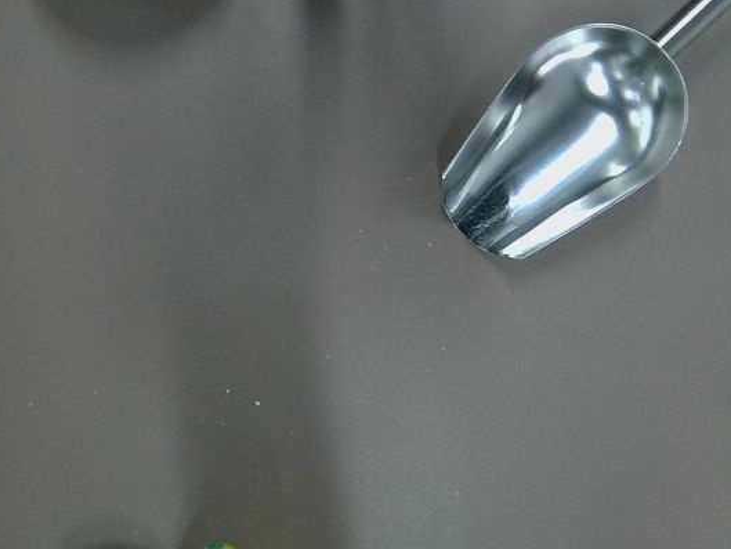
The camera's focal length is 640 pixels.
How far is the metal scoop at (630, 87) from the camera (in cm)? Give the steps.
True size ~ 8.6 cm
Opposite edges: (589, 25), (674, 153)
Size in the image = sqrt((674 - 589)**2 + (153 - 25)**2) = 154 px
Distance from the camera = focal length * true size / size in the image = 640 * 8.6 / 154 = 35.7 cm
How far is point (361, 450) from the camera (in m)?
0.385
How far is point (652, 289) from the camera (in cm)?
38.6
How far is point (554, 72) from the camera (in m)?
0.369
